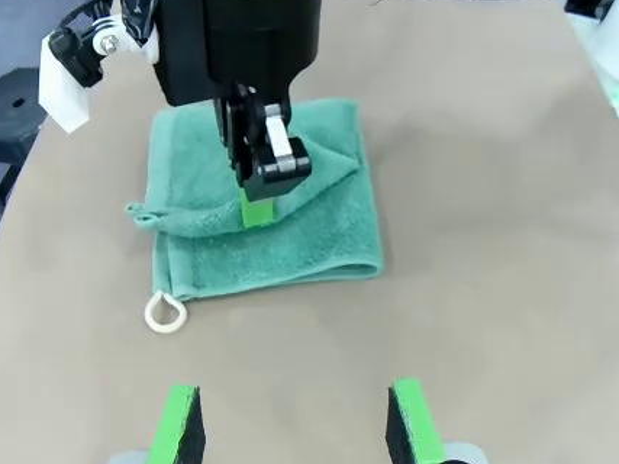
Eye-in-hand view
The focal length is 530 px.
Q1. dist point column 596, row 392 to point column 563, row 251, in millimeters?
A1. 120

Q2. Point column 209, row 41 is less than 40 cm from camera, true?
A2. yep

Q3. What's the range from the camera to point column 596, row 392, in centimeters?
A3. 33.5

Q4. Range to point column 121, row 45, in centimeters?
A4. 23.7

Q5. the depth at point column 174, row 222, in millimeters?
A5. 379

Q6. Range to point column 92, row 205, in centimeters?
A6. 41.9

